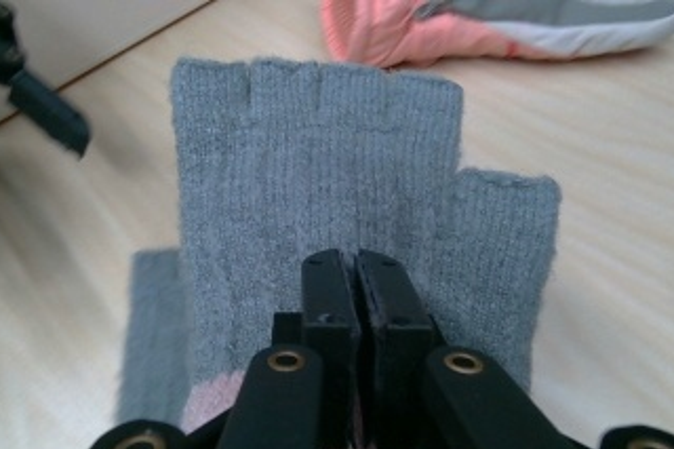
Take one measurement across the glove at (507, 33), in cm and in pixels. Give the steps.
Real span ~ 19.0 cm
Endpoints: (325, 33), (670, 33)
Span in pixels = 670 - 325 = 345 px
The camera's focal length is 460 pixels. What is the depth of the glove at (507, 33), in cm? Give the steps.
Depth = focal length * real span / span in pixels = 460 * 19.0 / 345 = 25.3 cm
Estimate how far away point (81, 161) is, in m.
0.272
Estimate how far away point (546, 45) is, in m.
0.254
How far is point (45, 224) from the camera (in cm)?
25.0
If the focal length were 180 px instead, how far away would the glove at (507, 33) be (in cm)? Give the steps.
Depth = focal length * real span / span in pixels = 180 * 19.0 / 345 = 9.9 cm
